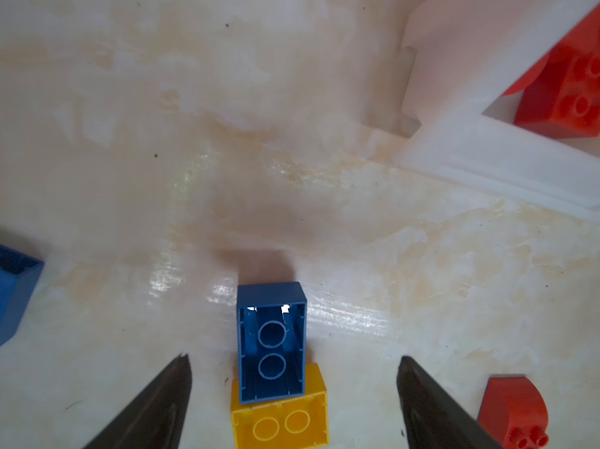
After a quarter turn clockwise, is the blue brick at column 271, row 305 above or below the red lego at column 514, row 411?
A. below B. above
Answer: B
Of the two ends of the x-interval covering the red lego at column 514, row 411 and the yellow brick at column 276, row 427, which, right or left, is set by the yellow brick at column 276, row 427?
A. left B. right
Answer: A
